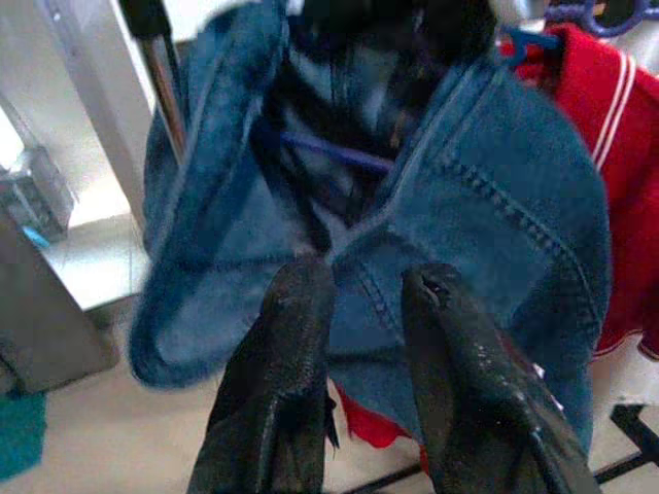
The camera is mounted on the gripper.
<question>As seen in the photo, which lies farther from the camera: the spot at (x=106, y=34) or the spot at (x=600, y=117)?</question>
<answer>spot at (x=106, y=34)</answer>
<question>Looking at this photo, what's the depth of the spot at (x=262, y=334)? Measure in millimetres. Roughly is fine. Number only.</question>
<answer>70</answer>
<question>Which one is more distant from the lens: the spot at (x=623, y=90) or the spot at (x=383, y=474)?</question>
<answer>spot at (x=383, y=474)</answer>
